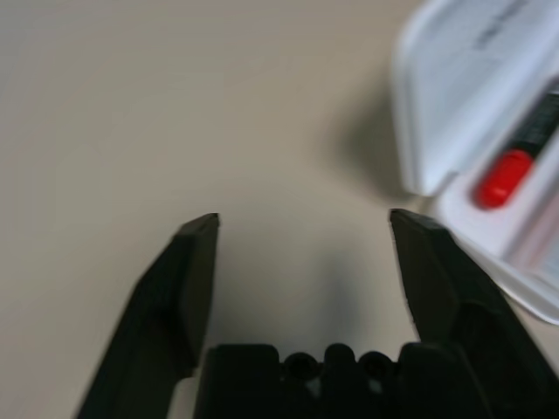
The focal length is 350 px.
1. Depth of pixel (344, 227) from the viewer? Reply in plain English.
The estimated depth of pixel (344, 227) from the camera is 7.1 inches.
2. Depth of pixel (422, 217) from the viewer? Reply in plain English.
The estimated depth of pixel (422, 217) from the camera is 4.4 inches.
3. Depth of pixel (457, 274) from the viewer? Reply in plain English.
The estimated depth of pixel (457, 274) from the camera is 3.3 inches.
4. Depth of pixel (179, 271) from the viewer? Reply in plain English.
The estimated depth of pixel (179, 271) from the camera is 3.4 inches.
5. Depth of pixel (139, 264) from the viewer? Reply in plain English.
The estimated depth of pixel (139, 264) from the camera is 6.8 inches.
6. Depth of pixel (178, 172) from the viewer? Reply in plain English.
The estimated depth of pixel (178, 172) from the camera is 7.7 inches.
